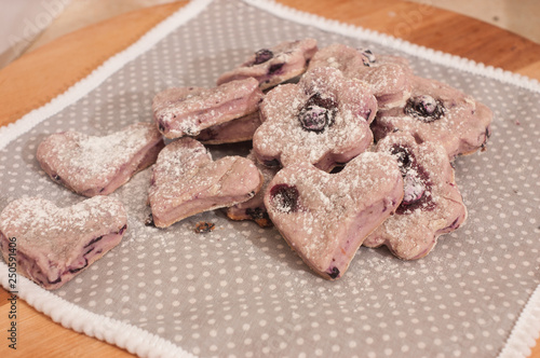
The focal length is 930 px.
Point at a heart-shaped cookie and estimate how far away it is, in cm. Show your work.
Position in the image: (333, 208)
Opposite edges: (282, 234), (400, 174)
Size in pixels = √((400 − 282)² + (234 − 174)²) = 132 px
True size ≈ 5.8 cm
Distance = focal length × true size / size in pixels = 930 × 5.8 / 132 = 40.9 cm
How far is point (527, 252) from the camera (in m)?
0.42
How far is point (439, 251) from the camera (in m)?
0.42
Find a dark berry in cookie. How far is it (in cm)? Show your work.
Position in the image: (424, 108)
Opposite edges: (405, 105), (444, 110)
Size in pixels = √((444 − 405)² + (110 − 105)²) = 39 px
True size ≈ 1.9 cm
Distance = focal length × true size / size in pixels = 930 × 1.9 / 39 = 45.3 cm
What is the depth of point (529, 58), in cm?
52.9
